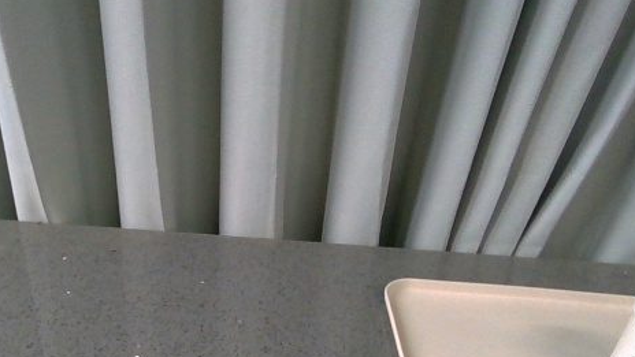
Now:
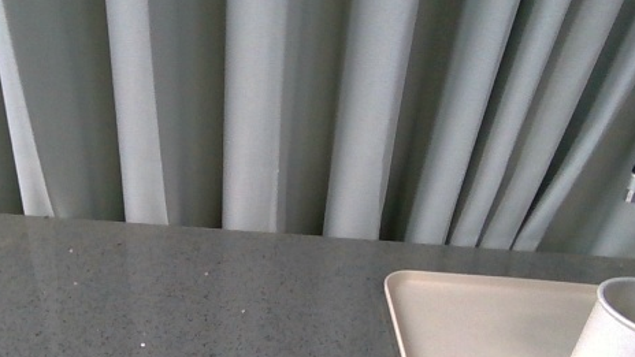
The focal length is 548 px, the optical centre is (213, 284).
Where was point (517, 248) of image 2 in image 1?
[520, 254]
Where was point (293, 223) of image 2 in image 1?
[291, 228]
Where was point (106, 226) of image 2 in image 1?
[100, 232]
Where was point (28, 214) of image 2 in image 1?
[21, 219]
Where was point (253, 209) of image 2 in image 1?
[251, 214]
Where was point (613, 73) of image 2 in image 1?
[619, 77]
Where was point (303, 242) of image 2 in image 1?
[301, 249]
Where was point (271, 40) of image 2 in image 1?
[269, 43]
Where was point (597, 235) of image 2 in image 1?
[600, 242]
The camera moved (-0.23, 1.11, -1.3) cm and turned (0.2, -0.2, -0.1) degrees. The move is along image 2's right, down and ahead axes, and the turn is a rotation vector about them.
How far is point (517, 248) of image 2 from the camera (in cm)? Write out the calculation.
Match in image 1: (520, 254)
Lens distortion: small
Corrected for the turn = (520, 254) rotated by (-0.2, 0.2, 0.1) degrees = (523, 256)
Shift in y = 256 - 248 = 8 px, too small to triangulate
Estimated depth: about 67.3 cm
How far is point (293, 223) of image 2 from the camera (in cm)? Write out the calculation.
Match in image 1: (291, 228)
Lens distortion: small
Corrected for the turn = (291, 228) rotated by (-0.2, 0.2, 0.1) degrees = (293, 230)
Shift in y = 230 - 223 = 7 px, too small to triangulate
Estimated depth: about 71.5 cm
